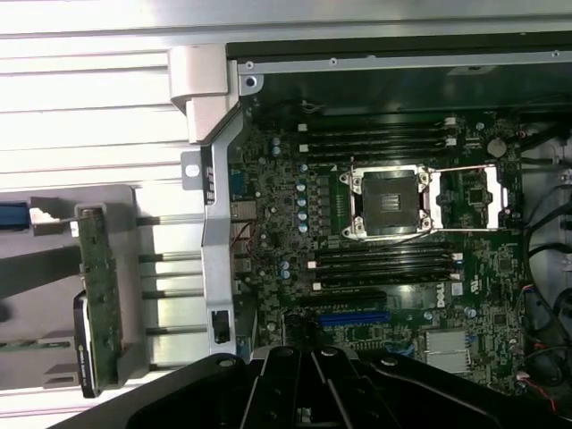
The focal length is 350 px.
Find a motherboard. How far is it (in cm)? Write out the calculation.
Pixel: (376, 232)
Opposite edges: (374, 116), (377, 351)
Apparent size = √((377 − 374)² + (351 − 116)²) = 235 px
True size ≈ 24.3 cm
Depth = focal length × true size / apparent size = 350 × 24.3 / 235 = 36.2 cm
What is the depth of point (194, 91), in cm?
20.6
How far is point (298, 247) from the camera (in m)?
0.361
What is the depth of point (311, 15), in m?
0.366
